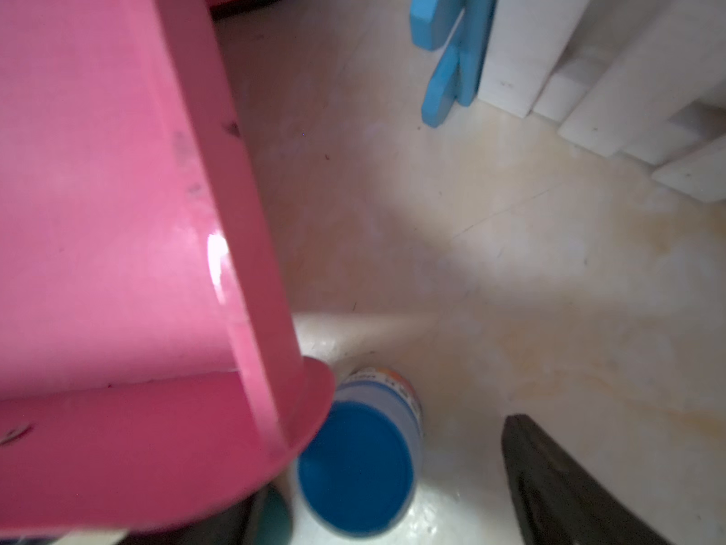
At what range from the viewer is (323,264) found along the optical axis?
121 mm

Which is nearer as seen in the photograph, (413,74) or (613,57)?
(613,57)

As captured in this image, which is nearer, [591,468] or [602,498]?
[602,498]

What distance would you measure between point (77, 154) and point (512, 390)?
0.518 feet

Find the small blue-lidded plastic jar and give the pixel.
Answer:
(355, 472)

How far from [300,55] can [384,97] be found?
4.0cm

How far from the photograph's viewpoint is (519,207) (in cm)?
10.5

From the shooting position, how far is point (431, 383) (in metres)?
0.110

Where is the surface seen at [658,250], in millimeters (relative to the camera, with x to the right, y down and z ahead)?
(98, -7, 94)

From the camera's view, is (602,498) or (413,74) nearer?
(602,498)

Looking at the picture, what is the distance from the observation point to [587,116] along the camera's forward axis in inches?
3.44

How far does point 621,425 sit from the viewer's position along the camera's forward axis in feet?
0.312

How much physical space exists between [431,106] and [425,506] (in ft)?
0.422

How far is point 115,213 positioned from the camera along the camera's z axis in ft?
0.336

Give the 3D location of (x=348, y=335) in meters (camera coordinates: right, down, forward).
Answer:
(-0.005, 0.022, 0.118)

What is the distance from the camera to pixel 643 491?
93mm

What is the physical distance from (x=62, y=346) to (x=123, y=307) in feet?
0.090

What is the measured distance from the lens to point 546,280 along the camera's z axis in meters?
0.102
